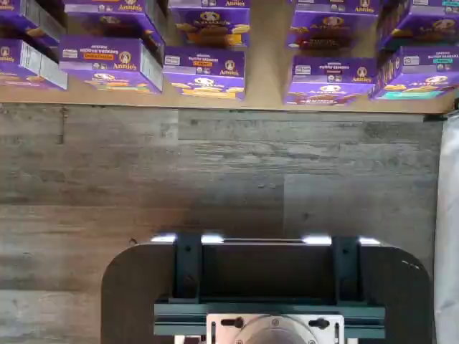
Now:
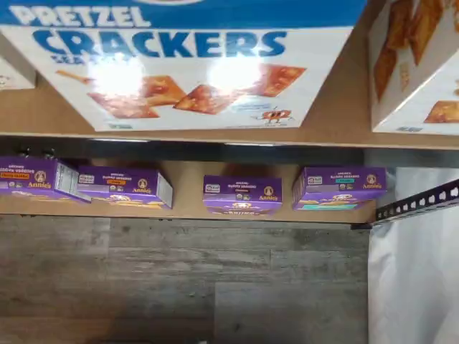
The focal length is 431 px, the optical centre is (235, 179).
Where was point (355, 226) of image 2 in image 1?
[431, 116]
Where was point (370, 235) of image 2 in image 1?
[444, 127]
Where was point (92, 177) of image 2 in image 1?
[178, 58]
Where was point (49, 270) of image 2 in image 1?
[121, 161]
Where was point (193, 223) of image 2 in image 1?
[261, 116]
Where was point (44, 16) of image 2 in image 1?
out of view
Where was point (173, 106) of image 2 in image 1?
out of view
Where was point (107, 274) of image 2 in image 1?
[177, 166]
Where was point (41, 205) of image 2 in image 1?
[112, 95]
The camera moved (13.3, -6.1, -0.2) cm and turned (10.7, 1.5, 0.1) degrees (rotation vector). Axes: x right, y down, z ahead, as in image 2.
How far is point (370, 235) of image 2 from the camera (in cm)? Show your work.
Match in image 1: (444, 127)
Lens distortion: small
With the camera's turn undone = (444, 127) rotated by (-10.7, -1.5, -0.1) degrees = (429, 208)
Disparity in x = 429 - 370 = 59 px
Pixels from centre = 429 - 235 = 194 px
Depth = (focal length × move right - pixels from centre × move ahead) / disparity = (431 × 13.3 - 194 × (-0.2)) / 59 = (5732.3 - (-38.8)) / 59 = 5771.1 / 59 = 97.8 cm
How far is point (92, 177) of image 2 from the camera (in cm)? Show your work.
Match in image 1: (178, 58)
Lens distortion: small
With the camera's turn undone = (178, 58) rotated by (-10.7, -1.5, -0.1) degrees = (168, 141)
Disparity in x = 168 - 92 = 76 px
Pixels from centre = 168 - 235 = -67 px
Depth = (focal length × move right - pixels from centre × move ahead) / disparity = (431 × 13.3 - (-67) × (-0.2)) / 76 = (5732.3 - 13.4) / 76 = 5718.9 / 76 = 75.2 cm
